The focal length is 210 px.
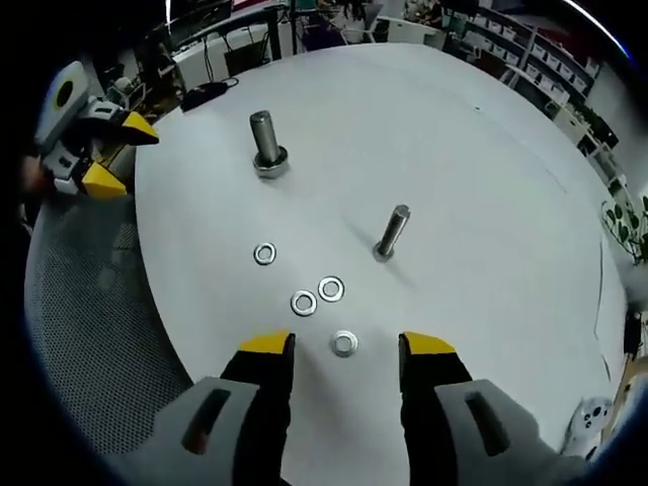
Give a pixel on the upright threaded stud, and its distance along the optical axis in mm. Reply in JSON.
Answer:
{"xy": [391, 232], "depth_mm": 133}

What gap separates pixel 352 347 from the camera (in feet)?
0.448

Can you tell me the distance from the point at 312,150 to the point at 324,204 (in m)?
0.077

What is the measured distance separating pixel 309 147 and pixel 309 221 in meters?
0.099

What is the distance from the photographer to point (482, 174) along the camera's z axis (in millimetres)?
215

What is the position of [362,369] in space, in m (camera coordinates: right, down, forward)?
(0.018, 0.089, 0.130)

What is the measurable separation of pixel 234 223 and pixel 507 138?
45.8 cm

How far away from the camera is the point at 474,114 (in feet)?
0.954

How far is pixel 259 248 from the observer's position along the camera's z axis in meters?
0.169

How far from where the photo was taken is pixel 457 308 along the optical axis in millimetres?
147

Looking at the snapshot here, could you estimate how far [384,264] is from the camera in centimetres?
16.4

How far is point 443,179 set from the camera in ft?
0.676

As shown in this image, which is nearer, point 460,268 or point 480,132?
point 460,268

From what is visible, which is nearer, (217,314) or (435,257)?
(217,314)

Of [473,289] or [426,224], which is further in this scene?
[426,224]

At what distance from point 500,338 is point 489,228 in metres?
0.111

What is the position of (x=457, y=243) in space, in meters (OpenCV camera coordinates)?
(0.108, 0.002, 0.173)

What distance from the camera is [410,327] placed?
0.143 m
